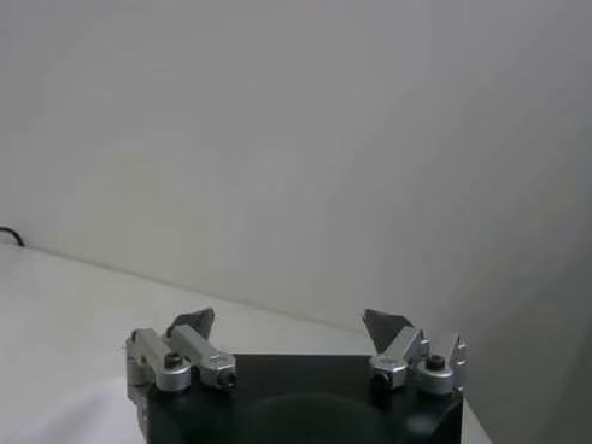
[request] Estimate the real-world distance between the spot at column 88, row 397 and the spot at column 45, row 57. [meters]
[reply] Approximately 0.512 m.
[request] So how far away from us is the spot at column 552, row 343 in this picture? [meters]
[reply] Estimated at 0.569 m.
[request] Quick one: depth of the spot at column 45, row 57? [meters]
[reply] 0.560 m, roughly.
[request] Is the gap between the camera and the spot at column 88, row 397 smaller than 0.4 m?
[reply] Yes.
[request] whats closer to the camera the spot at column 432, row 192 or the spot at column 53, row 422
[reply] The spot at column 53, row 422, by the look of it.
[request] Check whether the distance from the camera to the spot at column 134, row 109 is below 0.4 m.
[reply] No.
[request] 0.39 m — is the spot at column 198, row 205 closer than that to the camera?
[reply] No.
